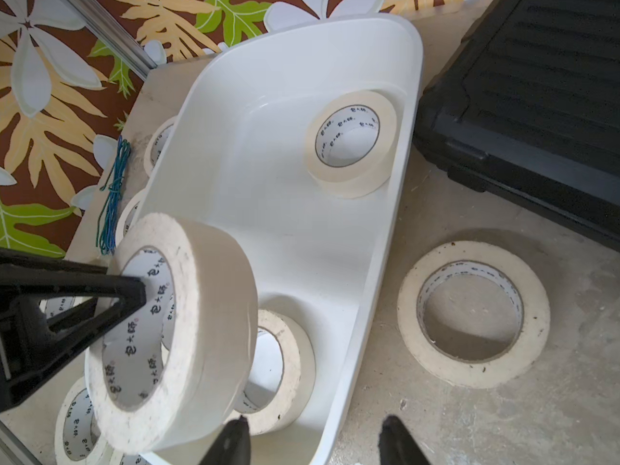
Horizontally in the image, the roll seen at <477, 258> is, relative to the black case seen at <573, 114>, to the left.
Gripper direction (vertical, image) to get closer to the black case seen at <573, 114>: up.
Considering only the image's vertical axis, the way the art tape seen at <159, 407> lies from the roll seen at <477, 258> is down.
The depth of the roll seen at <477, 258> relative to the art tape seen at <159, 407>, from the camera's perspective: farther.
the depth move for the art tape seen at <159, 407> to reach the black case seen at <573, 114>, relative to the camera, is farther
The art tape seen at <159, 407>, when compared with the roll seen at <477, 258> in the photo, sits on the left.
